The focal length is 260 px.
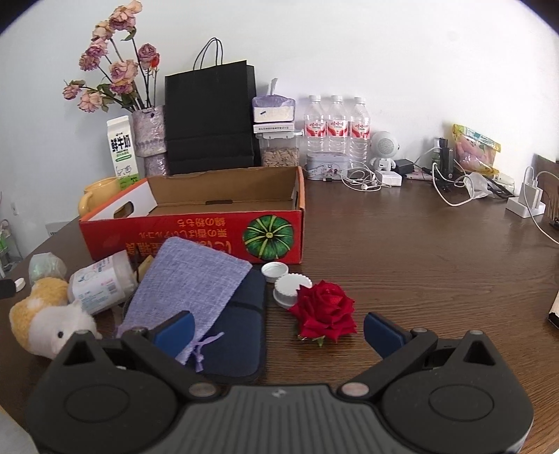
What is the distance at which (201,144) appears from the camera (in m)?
0.646

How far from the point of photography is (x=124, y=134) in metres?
0.593

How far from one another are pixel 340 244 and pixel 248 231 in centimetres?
13.6

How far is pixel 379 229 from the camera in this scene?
15.40 inches

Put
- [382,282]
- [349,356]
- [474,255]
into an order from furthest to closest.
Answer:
[474,255] → [382,282] → [349,356]

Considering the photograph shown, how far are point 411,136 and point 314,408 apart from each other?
2.733 ft

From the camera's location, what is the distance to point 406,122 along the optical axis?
649 mm

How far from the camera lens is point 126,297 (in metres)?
0.242

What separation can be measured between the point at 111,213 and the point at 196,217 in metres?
0.215

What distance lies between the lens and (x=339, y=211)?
0.461 metres

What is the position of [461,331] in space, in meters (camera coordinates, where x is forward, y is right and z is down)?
(0.201, 0.177, 0.078)

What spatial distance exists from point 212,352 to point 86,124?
1062 millimetres

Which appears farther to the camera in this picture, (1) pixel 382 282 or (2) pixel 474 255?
(2) pixel 474 255

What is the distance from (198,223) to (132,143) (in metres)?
0.549

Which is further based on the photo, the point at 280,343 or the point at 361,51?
the point at 361,51

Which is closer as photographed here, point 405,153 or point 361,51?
point 361,51

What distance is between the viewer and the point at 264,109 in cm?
56.3

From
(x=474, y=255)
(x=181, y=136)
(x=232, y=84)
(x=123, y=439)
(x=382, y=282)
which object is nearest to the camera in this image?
(x=123, y=439)

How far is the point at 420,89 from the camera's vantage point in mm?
586

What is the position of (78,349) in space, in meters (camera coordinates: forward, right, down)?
(0.063, -0.067, 0.032)

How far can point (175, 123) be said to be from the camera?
620 mm

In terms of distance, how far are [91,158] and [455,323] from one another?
1184 millimetres

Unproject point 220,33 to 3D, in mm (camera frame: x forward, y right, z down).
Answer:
(555, -179, -655)
